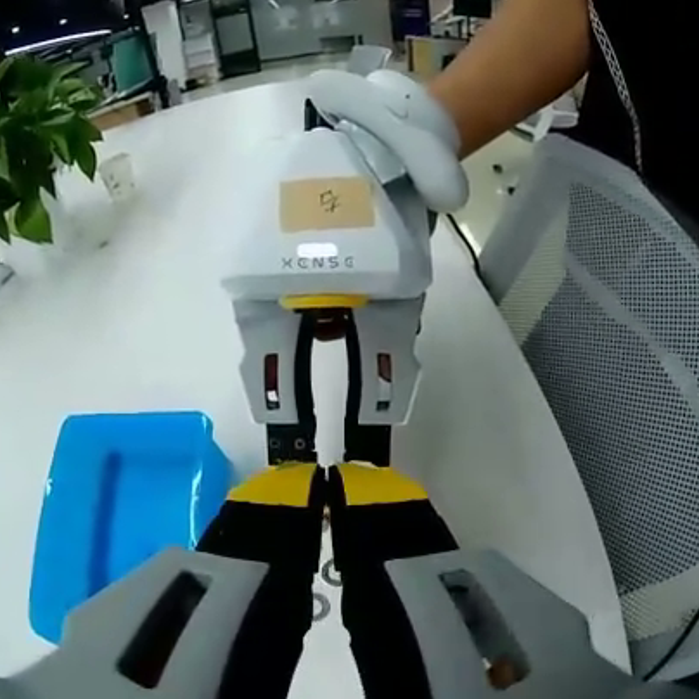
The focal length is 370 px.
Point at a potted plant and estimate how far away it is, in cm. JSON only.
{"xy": [33, 142], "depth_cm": 34.8}
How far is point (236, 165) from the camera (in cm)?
64.2
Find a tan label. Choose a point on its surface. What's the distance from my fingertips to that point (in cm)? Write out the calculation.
Where the fingertips would meet: at (332, 470), depth ≈ 11.6 cm
Tan label: at (322, 203), depth ≈ 9.6 cm
Forward = object depth - fingertip depth = 9.6 - 11.6 = -2.0 cm
Right of the fingertips ≈ -0.4 cm
Down from the fingertips ≈ -8.5 cm
Straight-line distance = √(forward² + right² + down²) = √((-2.0)² + (-0.4)² + (-8.5)²) = 8.7 cm
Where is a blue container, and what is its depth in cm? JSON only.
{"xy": [137, 480], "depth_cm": 22.2}
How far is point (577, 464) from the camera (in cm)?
24.0
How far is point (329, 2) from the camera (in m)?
4.623
